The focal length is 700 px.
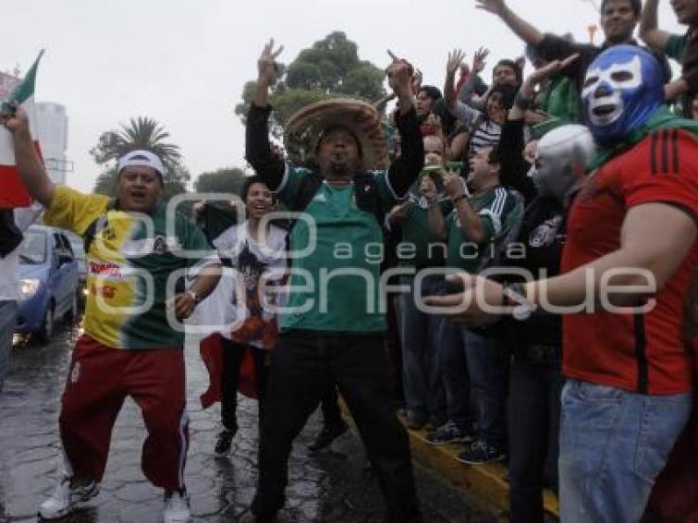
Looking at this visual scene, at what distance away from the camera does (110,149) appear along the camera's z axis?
66.5m

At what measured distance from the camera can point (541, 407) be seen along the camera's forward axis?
312 cm

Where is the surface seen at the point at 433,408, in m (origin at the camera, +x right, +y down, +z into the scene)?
(0.62, 1.09, 5.20)

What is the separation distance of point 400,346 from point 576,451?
4.03m

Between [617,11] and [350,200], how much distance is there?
201cm

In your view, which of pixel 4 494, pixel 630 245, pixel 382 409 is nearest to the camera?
pixel 630 245

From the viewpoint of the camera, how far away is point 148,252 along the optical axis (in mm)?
4025

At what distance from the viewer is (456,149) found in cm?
665

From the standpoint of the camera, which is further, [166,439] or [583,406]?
[166,439]

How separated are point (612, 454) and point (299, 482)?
311 cm

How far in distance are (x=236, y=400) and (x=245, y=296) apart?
82 cm

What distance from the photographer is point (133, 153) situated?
4.15 metres

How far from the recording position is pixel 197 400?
6.87 meters

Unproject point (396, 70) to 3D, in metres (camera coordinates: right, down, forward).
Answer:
(0.24, -0.95, 3.50)

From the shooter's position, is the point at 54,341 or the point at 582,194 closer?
the point at 582,194

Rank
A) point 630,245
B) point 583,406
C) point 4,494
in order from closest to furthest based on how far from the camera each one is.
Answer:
1. point 630,245
2. point 583,406
3. point 4,494

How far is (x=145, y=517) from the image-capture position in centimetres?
405

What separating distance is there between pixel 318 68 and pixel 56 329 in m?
25.0

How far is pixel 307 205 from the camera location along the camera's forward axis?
12.2ft

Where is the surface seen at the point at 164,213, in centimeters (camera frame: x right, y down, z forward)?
(-109, -28, 415)

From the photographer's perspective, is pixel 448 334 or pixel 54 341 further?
pixel 54 341

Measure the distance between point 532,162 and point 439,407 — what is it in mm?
2104

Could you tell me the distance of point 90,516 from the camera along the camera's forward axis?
404 centimetres
